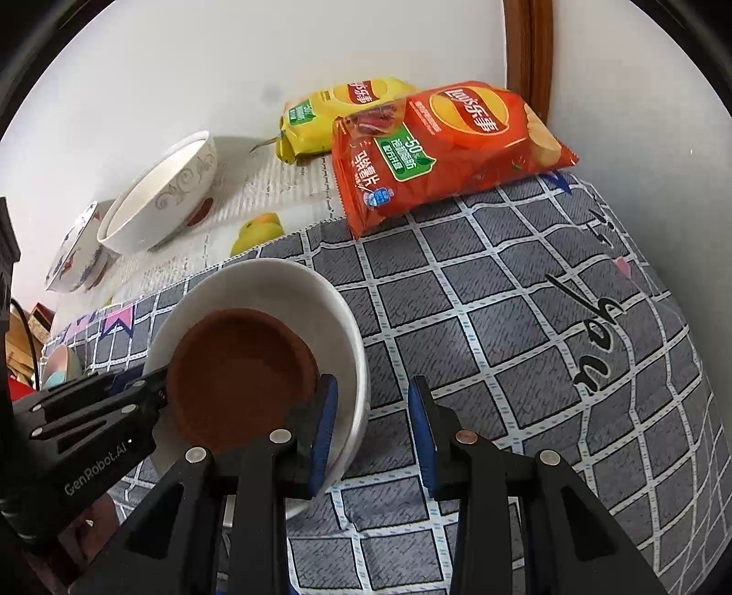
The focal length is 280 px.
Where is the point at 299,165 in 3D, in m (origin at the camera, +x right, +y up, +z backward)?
(-0.079, 0.160, -0.273)

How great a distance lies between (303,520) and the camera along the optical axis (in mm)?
107

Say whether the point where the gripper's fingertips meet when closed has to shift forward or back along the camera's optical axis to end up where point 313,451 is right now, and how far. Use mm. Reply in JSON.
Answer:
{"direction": "back", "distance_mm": 57}

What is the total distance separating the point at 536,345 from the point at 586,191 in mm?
172

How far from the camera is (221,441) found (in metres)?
0.105

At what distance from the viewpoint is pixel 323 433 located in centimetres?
8.2

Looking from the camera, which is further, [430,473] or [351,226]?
[351,226]

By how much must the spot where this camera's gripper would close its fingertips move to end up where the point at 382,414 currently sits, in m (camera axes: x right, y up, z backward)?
(0.004, -0.016, -0.008)

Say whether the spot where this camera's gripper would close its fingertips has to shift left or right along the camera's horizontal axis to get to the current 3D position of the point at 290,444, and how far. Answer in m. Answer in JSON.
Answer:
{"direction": "left", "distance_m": 0.024}

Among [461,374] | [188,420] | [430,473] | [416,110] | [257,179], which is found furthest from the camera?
[257,179]

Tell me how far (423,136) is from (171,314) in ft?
0.647

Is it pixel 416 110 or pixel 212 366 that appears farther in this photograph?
pixel 416 110

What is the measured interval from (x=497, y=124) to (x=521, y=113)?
30 millimetres

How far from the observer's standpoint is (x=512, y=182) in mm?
201

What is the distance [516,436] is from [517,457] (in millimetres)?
48

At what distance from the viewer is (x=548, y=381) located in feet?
0.380

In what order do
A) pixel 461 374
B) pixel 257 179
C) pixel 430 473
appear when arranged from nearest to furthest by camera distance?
1. pixel 430 473
2. pixel 461 374
3. pixel 257 179

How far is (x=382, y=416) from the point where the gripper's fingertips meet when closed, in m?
0.019

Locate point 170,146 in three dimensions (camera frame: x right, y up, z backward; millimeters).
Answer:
(-308, 253, -292)

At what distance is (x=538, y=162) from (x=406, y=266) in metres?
0.140

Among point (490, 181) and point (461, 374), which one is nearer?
point (461, 374)

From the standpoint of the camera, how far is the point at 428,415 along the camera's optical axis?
0.279ft

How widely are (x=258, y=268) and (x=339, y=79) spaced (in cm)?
33.7

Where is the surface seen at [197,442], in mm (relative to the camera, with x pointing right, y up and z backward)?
(-78, -59, -99)

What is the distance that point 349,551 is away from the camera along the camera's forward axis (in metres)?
0.105

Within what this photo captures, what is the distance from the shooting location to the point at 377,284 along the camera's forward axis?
0.177 m

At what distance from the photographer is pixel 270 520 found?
0.046 metres
